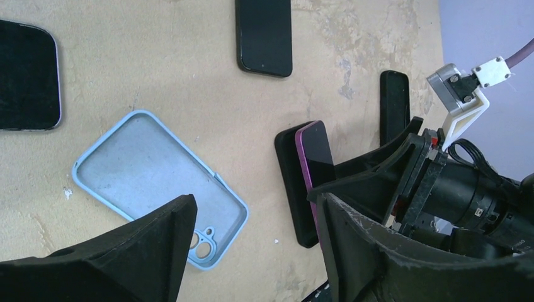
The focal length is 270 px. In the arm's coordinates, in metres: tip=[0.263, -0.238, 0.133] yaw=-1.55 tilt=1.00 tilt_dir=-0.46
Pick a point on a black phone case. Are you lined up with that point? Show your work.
Black phone case: pixel (284, 141)
Going straight down, the gripper lands at: (183, 181)
Gap right in the picture ≈ 0.115 m
Gap up in the picture ≈ 0.042 m
Picture right, in the arm's axes = (cos(yaw), sin(yaw)) = (cos(-1.55), sin(-1.55)) = (0.021, -1.000)
Picture up, in the arm's axes = (-sin(yaw), cos(yaw)) = (1.000, 0.021)
Move = gap right × picture right + gap up × picture up = 0.115 × (0.021, -1.000) + 0.042 × (1.000, 0.021) = (0.044, -0.114) m
Goal = tip + move = (0.263, -0.238) + (0.044, -0.114) = (0.307, -0.352) m
Distance to move = √(0.044² + (-0.114)²) = 0.122 m
Lined up (within 0.02 m)? 0.122 ≥ 0.02, so no
